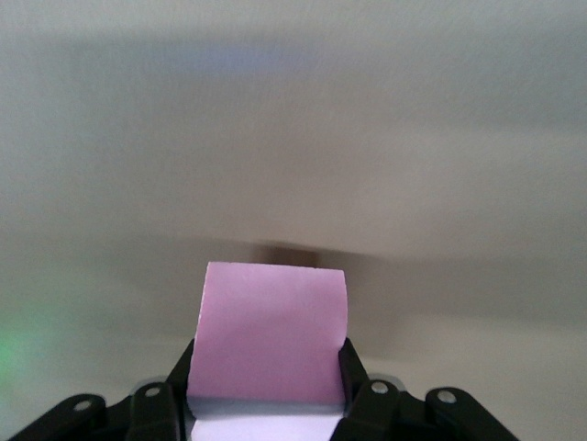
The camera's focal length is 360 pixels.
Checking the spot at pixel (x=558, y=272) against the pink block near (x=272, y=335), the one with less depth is the pink block near (x=272, y=335).
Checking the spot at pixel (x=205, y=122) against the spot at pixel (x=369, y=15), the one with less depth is the spot at pixel (x=369, y=15).
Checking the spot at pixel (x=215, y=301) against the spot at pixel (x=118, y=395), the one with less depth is the spot at pixel (x=215, y=301).
